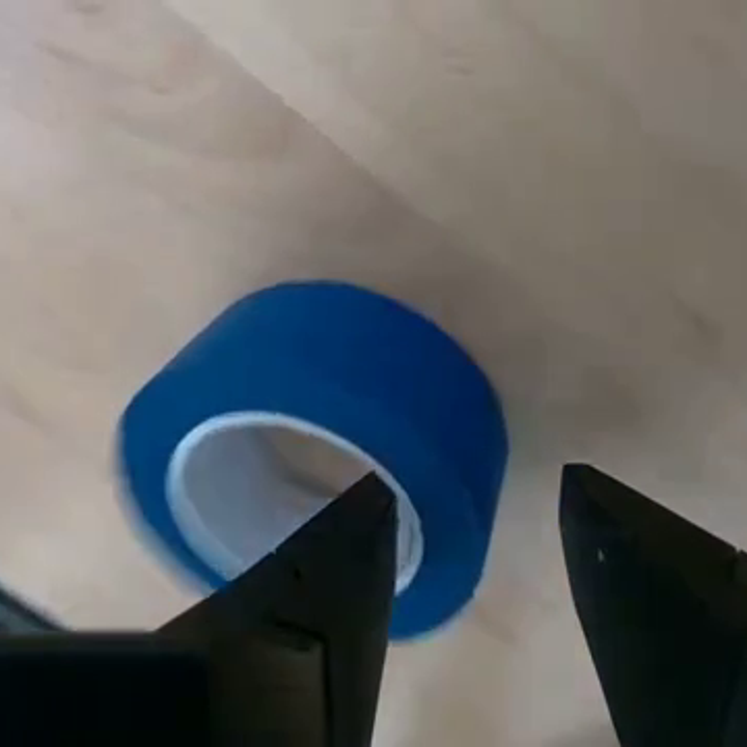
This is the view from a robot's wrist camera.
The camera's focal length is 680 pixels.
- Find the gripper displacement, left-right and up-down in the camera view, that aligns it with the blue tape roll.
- Left: 2.4 cm, then up: 2.5 cm
